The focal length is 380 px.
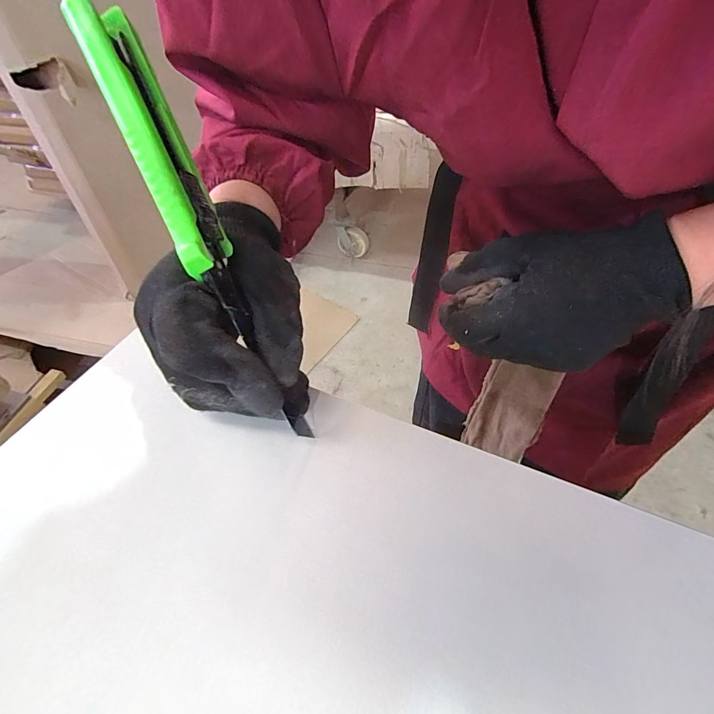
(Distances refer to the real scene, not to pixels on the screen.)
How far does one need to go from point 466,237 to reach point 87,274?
1.565 metres

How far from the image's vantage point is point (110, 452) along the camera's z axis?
19.2cm

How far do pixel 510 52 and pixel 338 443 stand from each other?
19.0 centimetres

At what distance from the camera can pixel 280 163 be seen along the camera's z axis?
9.74 inches

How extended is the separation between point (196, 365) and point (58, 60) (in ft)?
3.577

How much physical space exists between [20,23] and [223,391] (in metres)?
1.144

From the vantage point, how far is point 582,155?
0.170 meters

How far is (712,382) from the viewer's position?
33.6 cm

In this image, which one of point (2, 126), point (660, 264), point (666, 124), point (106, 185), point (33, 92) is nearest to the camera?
point (666, 124)

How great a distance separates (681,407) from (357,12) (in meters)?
0.403

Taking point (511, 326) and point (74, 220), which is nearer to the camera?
point (511, 326)

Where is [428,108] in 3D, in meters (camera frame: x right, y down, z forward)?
(0.036, -0.125, 0.186)

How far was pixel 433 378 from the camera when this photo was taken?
571 mm

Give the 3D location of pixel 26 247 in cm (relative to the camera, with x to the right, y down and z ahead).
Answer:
(-133.0, -44.5, 153.9)

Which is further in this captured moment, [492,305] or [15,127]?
[15,127]

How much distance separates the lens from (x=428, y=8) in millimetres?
149

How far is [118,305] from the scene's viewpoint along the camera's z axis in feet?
4.317

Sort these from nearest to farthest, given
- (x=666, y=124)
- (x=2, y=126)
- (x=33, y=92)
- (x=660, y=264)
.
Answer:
(x=666, y=124) → (x=660, y=264) → (x=33, y=92) → (x=2, y=126)

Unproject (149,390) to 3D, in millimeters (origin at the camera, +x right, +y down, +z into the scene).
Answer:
(-113, 18, 210)

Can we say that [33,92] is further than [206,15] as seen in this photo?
Yes

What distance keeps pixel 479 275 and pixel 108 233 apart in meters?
1.228

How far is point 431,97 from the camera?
7.04 inches

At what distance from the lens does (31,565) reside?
0.170m
